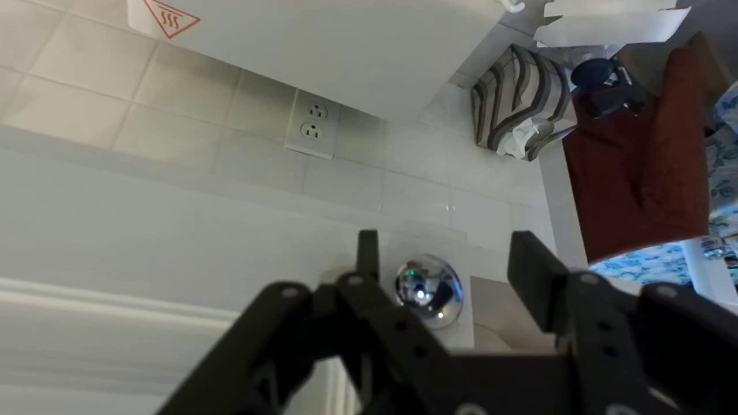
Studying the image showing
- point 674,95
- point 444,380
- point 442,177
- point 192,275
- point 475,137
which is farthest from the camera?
point 674,95

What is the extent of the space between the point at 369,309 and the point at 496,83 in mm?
672

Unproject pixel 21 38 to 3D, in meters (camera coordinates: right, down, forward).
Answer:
(-0.430, -0.208, 0.520)

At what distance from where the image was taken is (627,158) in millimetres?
1389

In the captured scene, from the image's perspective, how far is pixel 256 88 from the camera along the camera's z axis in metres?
0.612

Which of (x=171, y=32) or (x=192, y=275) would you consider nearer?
(x=192, y=275)

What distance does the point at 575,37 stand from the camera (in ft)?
2.080

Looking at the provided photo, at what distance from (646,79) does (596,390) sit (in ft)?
5.647

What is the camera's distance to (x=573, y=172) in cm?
151.0

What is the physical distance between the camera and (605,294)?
0.117 metres

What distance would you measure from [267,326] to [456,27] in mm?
413

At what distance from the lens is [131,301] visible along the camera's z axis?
151mm

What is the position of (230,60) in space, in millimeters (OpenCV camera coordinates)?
(-165, -175, 499)

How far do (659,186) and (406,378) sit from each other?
1.476m

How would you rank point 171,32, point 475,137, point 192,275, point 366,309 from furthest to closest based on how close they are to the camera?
point 475,137, point 171,32, point 192,275, point 366,309

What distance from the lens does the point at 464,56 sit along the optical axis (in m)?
0.469

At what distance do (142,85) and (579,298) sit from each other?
592 mm

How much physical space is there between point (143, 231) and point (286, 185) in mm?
397

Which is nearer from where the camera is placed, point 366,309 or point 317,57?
point 366,309

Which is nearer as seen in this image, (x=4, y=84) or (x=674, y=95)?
(x=4, y=84)

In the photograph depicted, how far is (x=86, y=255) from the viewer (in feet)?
0.501

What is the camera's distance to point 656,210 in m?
1.276

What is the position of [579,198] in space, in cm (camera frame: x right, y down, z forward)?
(73.0, -3.3, 147.9)
